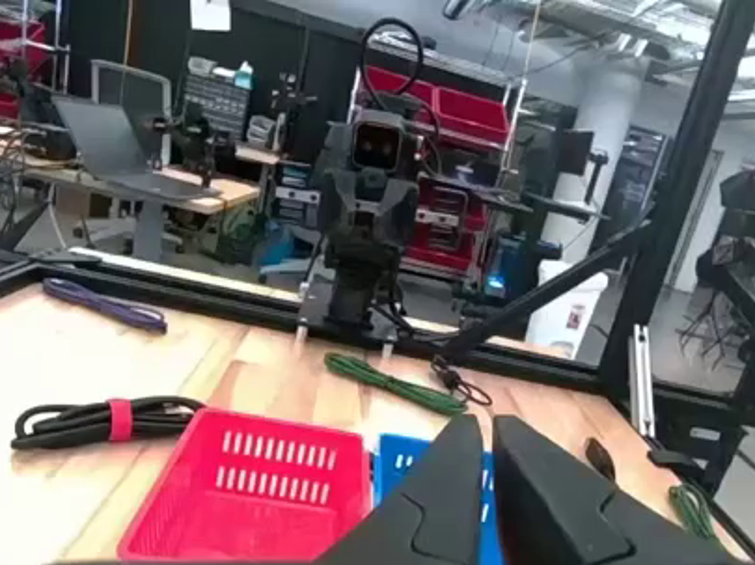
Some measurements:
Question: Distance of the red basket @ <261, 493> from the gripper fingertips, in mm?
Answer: 339 millimetres

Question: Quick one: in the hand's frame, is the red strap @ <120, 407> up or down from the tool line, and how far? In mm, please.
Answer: down 135 millimetres

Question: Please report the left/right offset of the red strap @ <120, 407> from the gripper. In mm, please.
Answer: left 235 millimetres

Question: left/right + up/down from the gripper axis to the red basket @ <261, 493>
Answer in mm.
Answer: left 128 millimetres and down 183 millimetres

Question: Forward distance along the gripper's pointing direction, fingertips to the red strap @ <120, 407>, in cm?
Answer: 29.0 centimetres

